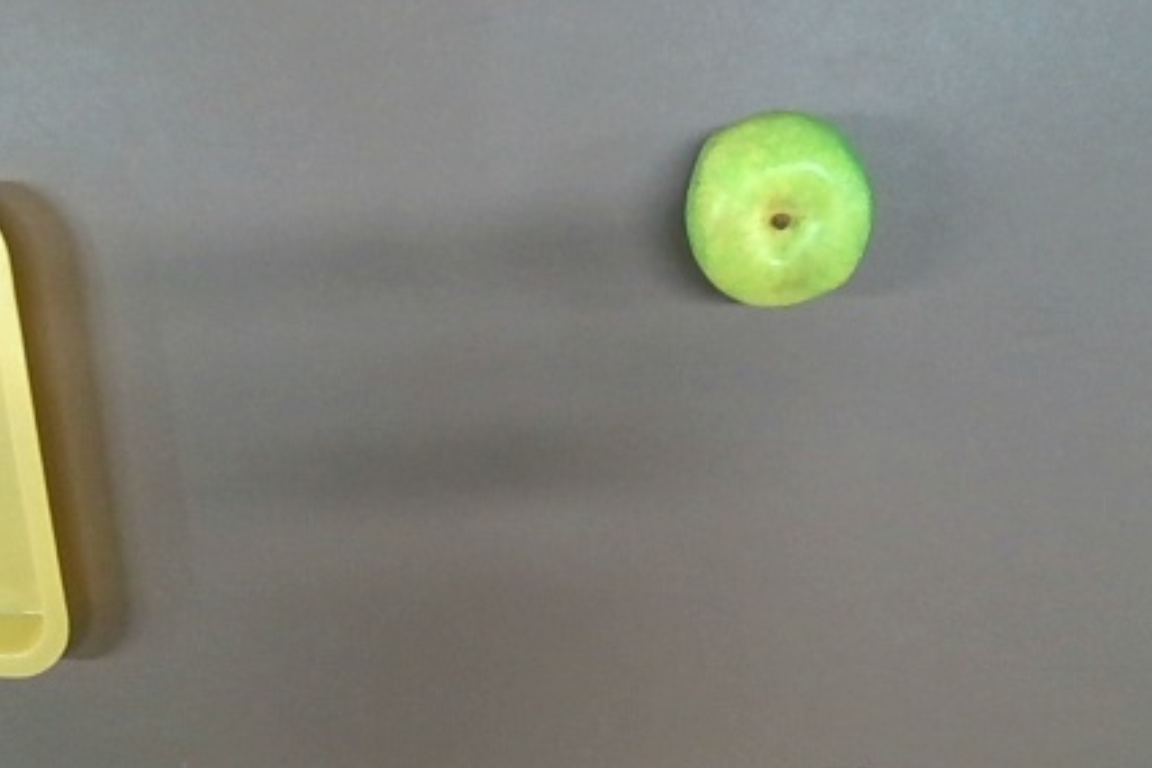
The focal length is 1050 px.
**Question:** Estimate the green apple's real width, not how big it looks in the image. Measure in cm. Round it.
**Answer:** Just about 7 centimetres.

